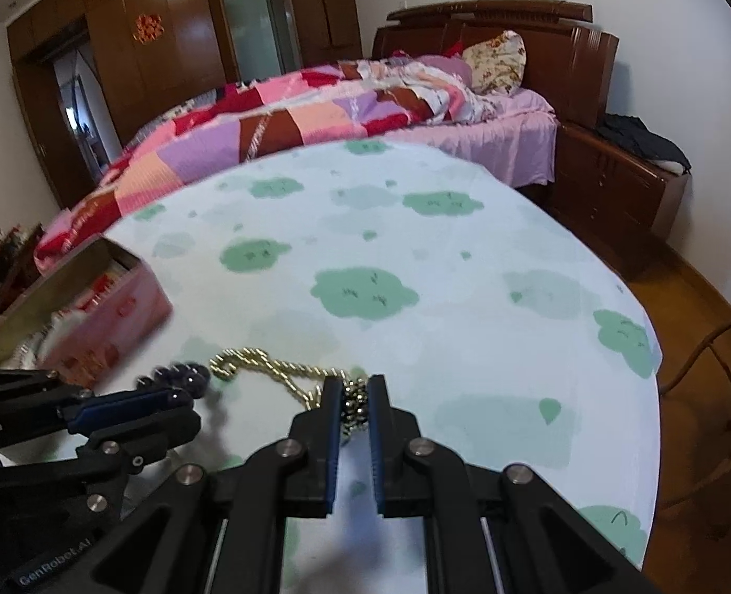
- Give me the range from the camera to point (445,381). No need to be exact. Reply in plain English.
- Seen from the camera, point (445,381) lies at a depth of 15 cm.
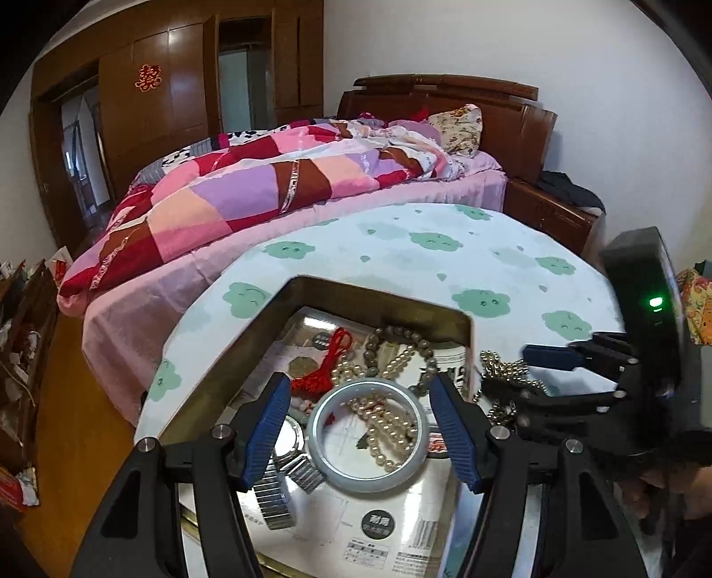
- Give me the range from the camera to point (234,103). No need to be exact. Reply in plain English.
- Seen from the camera, point (234,103) lies at a depth of 261 cm.
